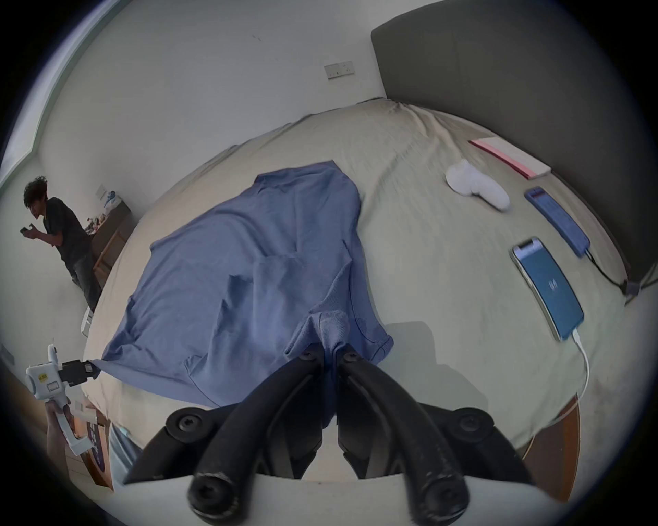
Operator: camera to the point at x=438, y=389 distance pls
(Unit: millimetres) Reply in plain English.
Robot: The camera sees the point at x=438, y=389 at a depth of 140 millimetres.
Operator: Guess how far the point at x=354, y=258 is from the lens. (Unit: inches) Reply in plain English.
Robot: The point at x=354, y=258 is at a depth of 9.9 inches.
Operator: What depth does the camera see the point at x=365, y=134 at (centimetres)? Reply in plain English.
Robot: The point at x=365, y=134 sits 54.1 centimetres from the camera.
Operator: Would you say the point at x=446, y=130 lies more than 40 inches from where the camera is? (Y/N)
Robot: N
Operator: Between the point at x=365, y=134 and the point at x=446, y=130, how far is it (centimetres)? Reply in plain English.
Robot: As the crow flies, the point at x=446, y=130 to the point at x=365, y=134 is 26.4 centimetres.
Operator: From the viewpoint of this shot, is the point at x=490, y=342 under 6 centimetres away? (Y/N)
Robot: N
